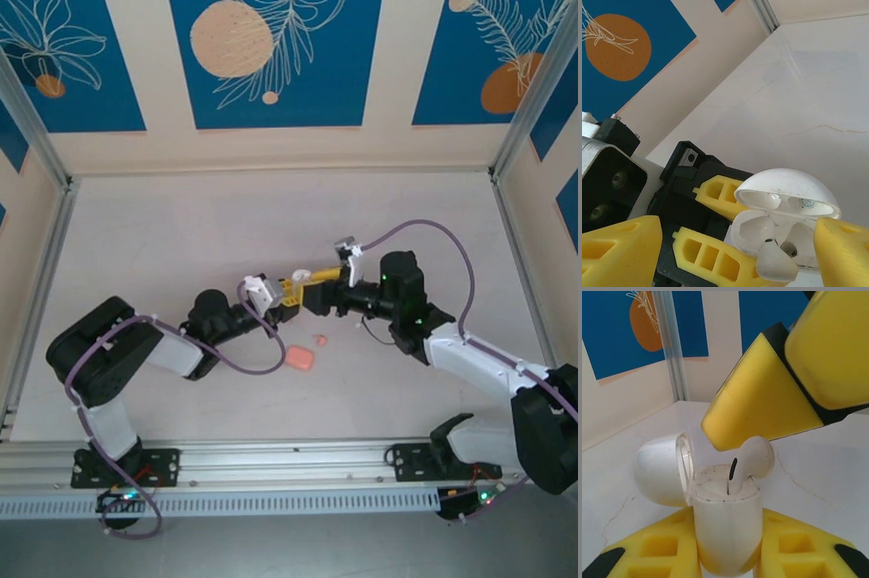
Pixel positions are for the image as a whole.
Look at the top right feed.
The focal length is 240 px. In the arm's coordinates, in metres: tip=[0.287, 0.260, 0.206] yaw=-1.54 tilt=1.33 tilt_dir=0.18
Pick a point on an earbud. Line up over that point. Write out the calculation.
Earbud: pixel (776, 263)
Going straight down, the gripper lands at: (759, 245)
Offset right in the image ~ 0.008 m
Offset up in the image ~ -0.010 m
Image right, in the arm's axes = (cos(yaw), sin(yaw)) = (cos(-1.54), sin(-1.54)) = (0.031, -1.000)
Image up, in the arm's axes = (-sin(yaw), cos(yaw)) = (1.000, 0.031)
Move = offset right * image right + offset up * image up = 0.008 * (0.031, -1.000) + (-0.010) * (1.000, 0.031) = (-0.010, -0.008) m
New position = tip + move = (0.287, 0.260) + (-0.010, -0.008) = (0.277, 0.252) m
Distance to move = sqrt((-0.010)**2 + (-0.008)**2) = 0.013 m
Lined up to begin with (within 0.02 m)? 0.013 < 0.02, so yes
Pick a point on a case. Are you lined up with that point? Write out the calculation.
Case: pixel (789, 187)
Going straight down, the gripper lands at: (759, 245)
Offset right in the image ~ 0.023 m
Offset up in the image ~ 0.014 m
Image right, in the arm's axes = (cos(yaw), sin(yaw)) = (cos(-1.54), sin(-1.54)) = (0.031, -1.000)
Image up, in the arm's axes = (-sin(yaw), cos(yaw)) = (1.000, 0.031)
Move = offset right * image right + offset up * image up = 0.023 * (0.031, -1.000) + 0.014 * (1.000, 0.031) = (0.015, -0.023) m
New position = tip + move = (0.287, 0.260) + (0.015, -0.023) = (0.302, 0.237) m
Distance to move = sqrt(0.015**2 + (-0.023)**2) = 0.027 m
Lined up (within 0.02 m)? 0.027 >= 0.02, so no
